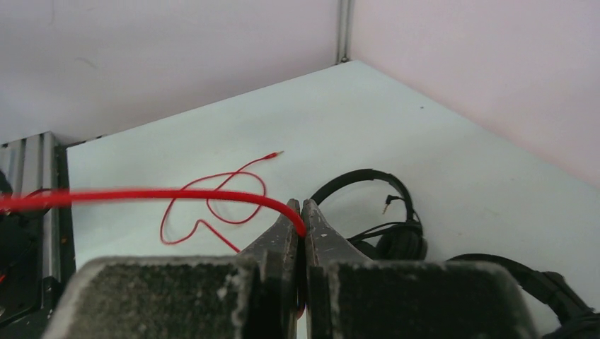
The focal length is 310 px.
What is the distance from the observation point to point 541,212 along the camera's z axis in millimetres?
434

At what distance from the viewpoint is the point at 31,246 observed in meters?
0.397

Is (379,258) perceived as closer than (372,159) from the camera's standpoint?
Yes

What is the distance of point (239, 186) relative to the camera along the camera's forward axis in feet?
1.595

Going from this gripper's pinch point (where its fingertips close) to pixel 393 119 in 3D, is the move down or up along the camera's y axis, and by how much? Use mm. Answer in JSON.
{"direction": "up", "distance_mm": 121}

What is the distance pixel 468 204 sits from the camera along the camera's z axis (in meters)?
0.450

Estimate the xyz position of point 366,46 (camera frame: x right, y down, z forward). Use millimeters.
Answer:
(165, -322, 789)

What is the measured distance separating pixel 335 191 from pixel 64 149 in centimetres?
53.6

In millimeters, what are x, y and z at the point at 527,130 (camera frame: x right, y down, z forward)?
(392, -69, 526)

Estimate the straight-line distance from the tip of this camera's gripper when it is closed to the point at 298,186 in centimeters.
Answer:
33.6

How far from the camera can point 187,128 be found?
0.608 meters

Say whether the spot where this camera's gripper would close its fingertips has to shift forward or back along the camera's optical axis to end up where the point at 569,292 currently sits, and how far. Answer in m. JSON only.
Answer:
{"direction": "forward", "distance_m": 0.153}

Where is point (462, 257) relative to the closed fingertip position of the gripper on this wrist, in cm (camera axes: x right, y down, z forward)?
(18.5, 8.3, 20.0)

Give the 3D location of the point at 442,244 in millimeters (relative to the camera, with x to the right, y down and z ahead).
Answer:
(185, 98, 401)

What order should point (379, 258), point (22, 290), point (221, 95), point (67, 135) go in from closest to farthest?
point (379, 258)
point (22, 290)
point (67, 135)
point (221, 95)

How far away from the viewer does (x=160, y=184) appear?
493 millimetres

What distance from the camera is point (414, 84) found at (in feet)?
2.306

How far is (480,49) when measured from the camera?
544 mm

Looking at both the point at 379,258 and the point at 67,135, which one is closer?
the point at 379,258

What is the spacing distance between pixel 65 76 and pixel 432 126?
2.324 ft

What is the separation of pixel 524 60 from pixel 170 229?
610 mm

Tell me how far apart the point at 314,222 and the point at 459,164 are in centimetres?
48.1

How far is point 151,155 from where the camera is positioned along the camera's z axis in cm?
54.8

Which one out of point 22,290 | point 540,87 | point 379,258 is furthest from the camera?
point 540,87

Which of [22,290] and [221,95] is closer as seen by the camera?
[22,290]

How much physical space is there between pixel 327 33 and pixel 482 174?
1.785 ft

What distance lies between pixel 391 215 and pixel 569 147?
0.318 metres
